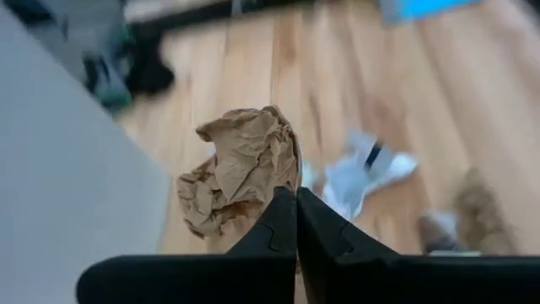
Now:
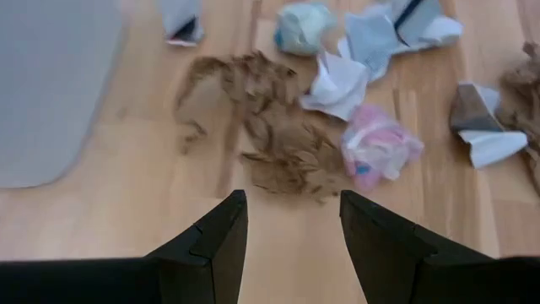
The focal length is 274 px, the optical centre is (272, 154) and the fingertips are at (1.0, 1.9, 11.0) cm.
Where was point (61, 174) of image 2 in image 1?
out of view
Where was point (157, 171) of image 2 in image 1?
out of view
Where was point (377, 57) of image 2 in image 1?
[355, 196]
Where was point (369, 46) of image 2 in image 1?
[347, 188]
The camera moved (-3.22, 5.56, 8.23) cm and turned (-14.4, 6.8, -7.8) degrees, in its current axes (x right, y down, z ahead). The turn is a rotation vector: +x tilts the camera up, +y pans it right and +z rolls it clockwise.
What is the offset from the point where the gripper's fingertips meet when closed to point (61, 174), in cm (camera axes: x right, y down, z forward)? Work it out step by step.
Same point in image 1: out of view, so can't triangulate
Estimated depth ≈ 21.2 cm
Right of the camera ≈ -16.6 cm
Down from the camera ≈ 1.5 cm
Offset = (right, down, depth) − fingertips = (-16.6, 1.5, 21.2) − (1.0, 1.9, 11.0) = (-17.6, -0.4, 10.2) cm
Would the fingertips close on that exact spot? no
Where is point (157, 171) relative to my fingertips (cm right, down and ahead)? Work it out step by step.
Same point in image 1: out of view, so can't triangulate
Estimated depth ≈ 20.7 cm
Right of the camera = (x − centre x) × depth ÷ focal length = (157 − 272) × 20.7 ÷ 274 = -8.7 cm
Down from the camera = (y − centre y) × depth ÷ focal length = (171 − 154) × 20.7 ÷ 274 = 1.3 cm
Offset = (right, down, depth) − fingertips = (-8.7, 1.3, 20.7) − (1.0, 1.9, 11.0) = (-9.7, -0.6, 9.7) cm
Would the fingertips close on that exact spot? no
